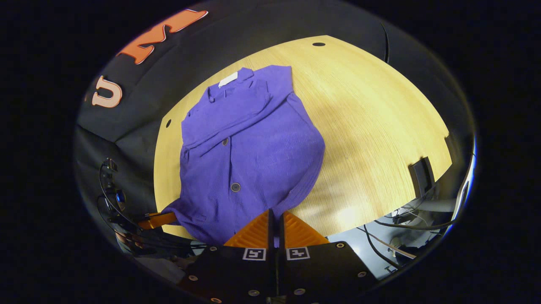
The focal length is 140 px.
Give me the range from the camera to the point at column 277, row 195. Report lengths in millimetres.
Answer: The camera is 233 mm from the point at column 277, row 195.
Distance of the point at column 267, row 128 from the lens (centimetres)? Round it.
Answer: I'd estimate 29 cm.
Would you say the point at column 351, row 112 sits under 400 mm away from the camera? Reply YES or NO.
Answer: YES
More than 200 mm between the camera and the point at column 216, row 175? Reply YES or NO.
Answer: YES
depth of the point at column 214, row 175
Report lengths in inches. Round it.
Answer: The depth is 11 in.
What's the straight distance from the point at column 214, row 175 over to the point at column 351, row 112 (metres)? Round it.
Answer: About 0.34 m apart.
